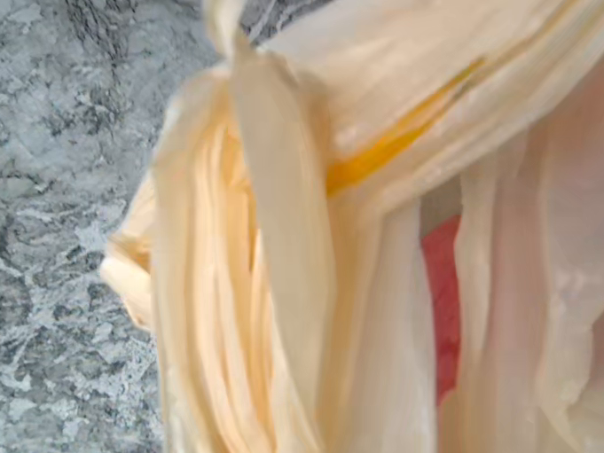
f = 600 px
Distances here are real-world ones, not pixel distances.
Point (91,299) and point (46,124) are 10.2 cm apart.
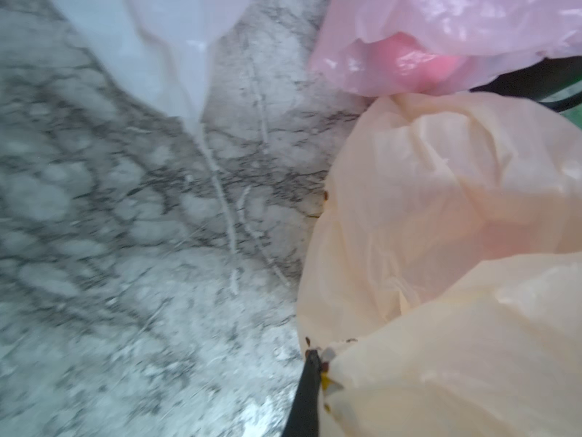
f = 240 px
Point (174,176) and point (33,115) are 8.0 cm apart.
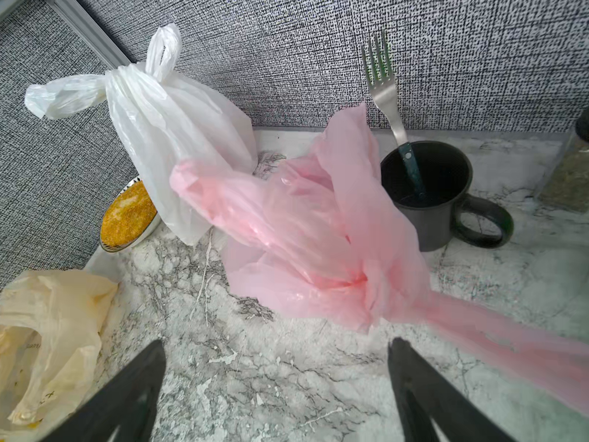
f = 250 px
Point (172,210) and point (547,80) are 53.8 cm apart.
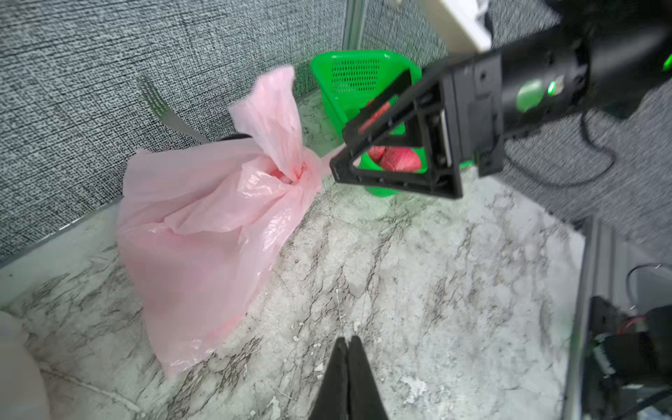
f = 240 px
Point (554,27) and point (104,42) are 47.9 cm apart.
